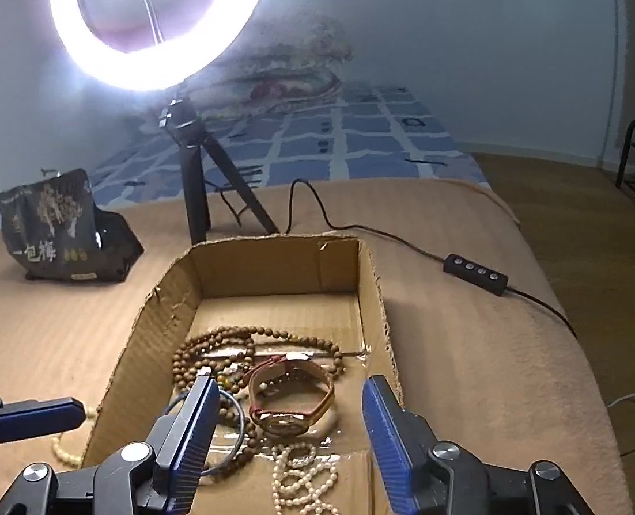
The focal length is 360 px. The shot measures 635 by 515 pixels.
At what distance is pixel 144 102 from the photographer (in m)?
0.994

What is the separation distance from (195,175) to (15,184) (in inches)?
26.09

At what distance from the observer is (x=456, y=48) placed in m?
1.267

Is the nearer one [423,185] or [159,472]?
[159,472]

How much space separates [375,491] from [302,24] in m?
1.084

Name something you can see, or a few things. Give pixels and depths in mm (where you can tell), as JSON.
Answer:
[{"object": "pearl strand", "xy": [306, 491]}, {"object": "cardboard box", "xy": [378, 313], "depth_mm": 237}]

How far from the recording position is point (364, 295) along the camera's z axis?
0.961 feet

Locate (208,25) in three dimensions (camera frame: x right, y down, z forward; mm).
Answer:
(-88, -203, 247)

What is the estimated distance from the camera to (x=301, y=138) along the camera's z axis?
31.67 inches

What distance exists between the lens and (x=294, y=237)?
1.017 ft

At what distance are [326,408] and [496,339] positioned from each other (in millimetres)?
164

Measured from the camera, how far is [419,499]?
0.062 m

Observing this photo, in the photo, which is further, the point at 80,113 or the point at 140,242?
the point at 80,113

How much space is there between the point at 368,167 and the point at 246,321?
41.3 centimetres

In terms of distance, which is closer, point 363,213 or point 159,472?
point 159,472

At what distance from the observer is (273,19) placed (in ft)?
2.874

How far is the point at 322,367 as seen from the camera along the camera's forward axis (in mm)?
237

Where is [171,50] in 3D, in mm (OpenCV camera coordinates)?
(-129, -196, 269)
